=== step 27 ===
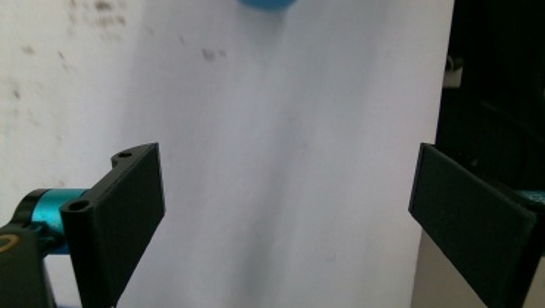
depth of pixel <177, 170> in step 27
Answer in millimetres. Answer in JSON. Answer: {"answer_mm": 222}
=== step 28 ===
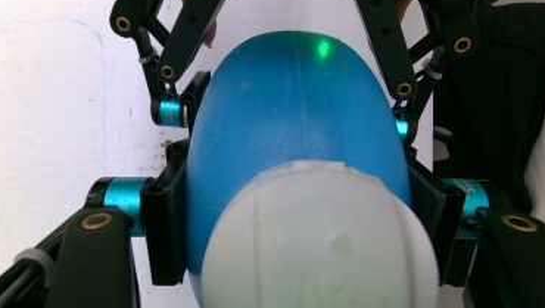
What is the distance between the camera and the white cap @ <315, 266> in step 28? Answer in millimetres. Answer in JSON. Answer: {"answer_mm": 53}
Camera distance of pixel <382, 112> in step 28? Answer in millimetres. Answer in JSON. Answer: {"answer_mm": 87}
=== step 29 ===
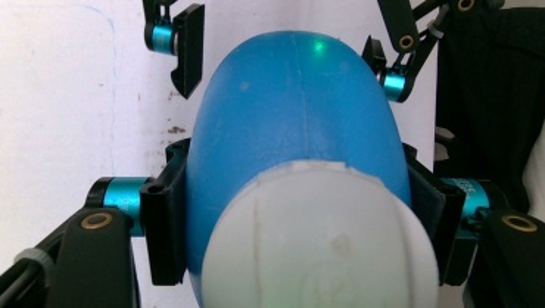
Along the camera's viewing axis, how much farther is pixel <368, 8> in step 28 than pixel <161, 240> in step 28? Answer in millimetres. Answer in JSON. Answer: {"answer_mm": 38}
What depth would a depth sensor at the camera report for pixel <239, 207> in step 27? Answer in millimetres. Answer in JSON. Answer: {"answer_mm": 225}
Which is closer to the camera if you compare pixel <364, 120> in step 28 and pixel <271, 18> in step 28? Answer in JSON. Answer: {"answer": "pixel <364, 120> in step 28"}
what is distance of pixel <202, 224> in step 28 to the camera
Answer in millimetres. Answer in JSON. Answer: {"answer_mm": 79}
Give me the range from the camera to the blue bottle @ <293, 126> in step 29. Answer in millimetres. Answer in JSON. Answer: {"answer_mm": 75}
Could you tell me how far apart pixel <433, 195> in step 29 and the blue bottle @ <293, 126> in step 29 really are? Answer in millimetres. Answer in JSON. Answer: {"answer_mm": 40}
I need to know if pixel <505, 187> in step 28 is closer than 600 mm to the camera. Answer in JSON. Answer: {"answer": true}
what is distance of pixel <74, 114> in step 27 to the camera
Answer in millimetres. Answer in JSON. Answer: {"answer_mm": 217}
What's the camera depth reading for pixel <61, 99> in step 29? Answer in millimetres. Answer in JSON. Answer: {"answer_mm": 296}
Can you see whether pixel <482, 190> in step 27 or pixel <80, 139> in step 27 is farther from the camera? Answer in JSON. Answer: {"answer": "pixel <80, 139> in step 27"}
